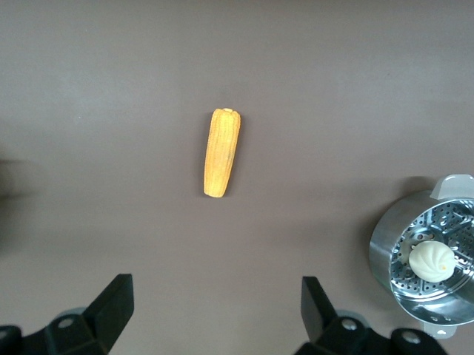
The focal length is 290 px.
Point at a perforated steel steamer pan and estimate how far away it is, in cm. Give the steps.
Pixel: (438, 214)
Opposite edges: (421, 191), (421, 320)
Apparent size = 320 − 191 = 129 px
Physical size ≈ 24.5 cm
Distance = focal length × physical size / apparent size = 290 × 24.5 / 129 = 55.1 cm
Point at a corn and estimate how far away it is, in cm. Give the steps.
Pixel: (226, 118)
Opposite edges: (211, 196), (228, 108)
Apparent size = √((228 − 211)² + (196 − 108)²) = 90 px
Physical size ≈ 15.5 cm
Distance = focal length × physical size / apparent size = 290 × 15.5 / 90 = 49.9 cm
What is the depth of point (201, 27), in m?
0.49
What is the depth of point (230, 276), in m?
0.57
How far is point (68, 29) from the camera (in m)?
0.49
